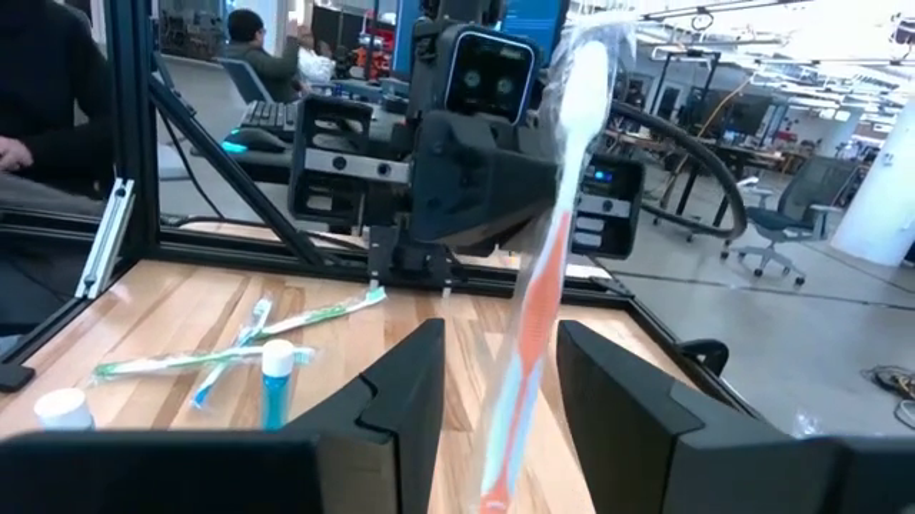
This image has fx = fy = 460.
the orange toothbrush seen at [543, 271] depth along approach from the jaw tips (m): 0.048
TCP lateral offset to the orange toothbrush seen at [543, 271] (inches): 0.7 right
